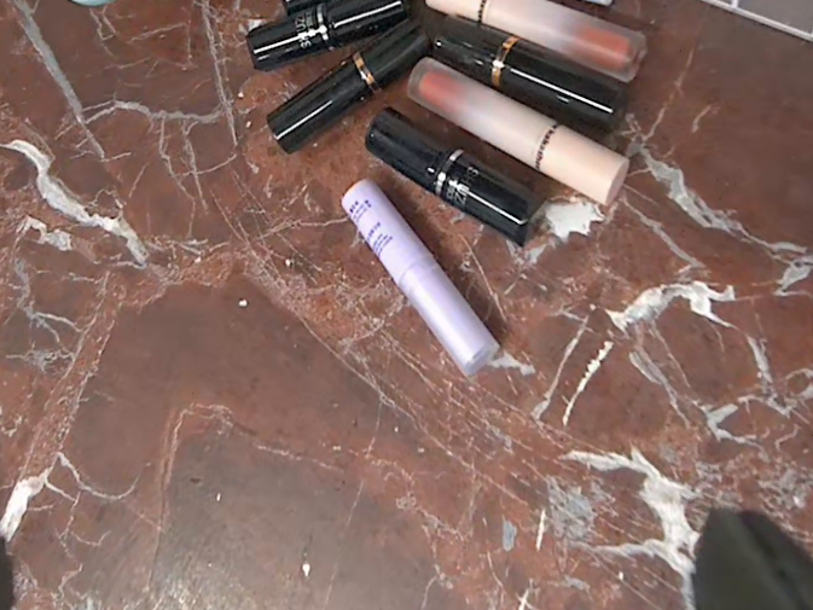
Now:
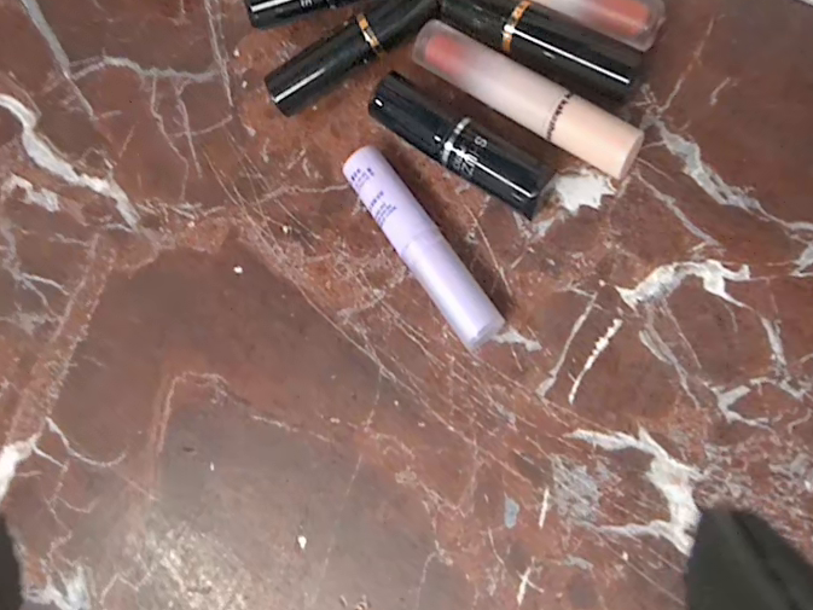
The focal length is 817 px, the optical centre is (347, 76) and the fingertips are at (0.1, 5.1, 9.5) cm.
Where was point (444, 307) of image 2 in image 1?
[441, 334]
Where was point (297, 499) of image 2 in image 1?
[301, 527]
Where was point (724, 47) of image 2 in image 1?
[703, 77]
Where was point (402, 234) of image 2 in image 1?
[399, 264]
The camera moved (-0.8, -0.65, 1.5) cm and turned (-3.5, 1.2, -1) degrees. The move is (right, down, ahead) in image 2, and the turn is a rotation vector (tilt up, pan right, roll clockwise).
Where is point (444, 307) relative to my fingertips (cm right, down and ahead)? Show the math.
Match in image 1: (441, 334)
Lens distortion: small
Corrected for the turn = (441, 334) rotated by (3.5, -1.2, 1) degrees = (418, 281)
Disparity in x = 418 - 444 = -26 px
Pixels from centre = 418 - 347 = 71 px
Depth = (focal length * move right - pixels from centre * move ahead) / disparity = (817 * (-0.8) - 71 * 1.5) / (-26) = (-653.6 - 106.5) / (-26) = -760.1 / (-26) = 29.2 cm
Right of the camera: about 3.5 cm
Down from the camera: about 7.7 cm
Offset = (right, down, depth) - fingertips = (3.5, 7.7, 29.2) - (0.1, 5.1, 9.5) = (3.4, 2.6, 19.7) cm
Between the fingers? no
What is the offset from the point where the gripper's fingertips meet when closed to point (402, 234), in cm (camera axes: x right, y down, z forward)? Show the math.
Match in image 1: (399, 264)
Lens distortion: small
Corrected for the turn = (399, 264) rotated by (3.5, -1.2, 1) degrees = (379, 213)
Disparity in x = 379 - 402 = -23 px
Pixels from centre = 379 - 347 = 32 px
Depth = (focal length * move right - pixels from centre * move ahead) / disparity = (817 * (-0.8) - 32 * 1.5) / (-23) = (-653.6 - 48) / (-23) = -701.6 / (-23) = 30.5 cm
Right of the camera: about 2.1 cm
Down from the camera: about 5.5 cm
Offset = (right, down, depth) - fingertips = (2.1, 5.5, 30.5) - (0.1, 5.1, 9.5) = (2.0, 0.4, 21.0) cm
Between the fingers? no
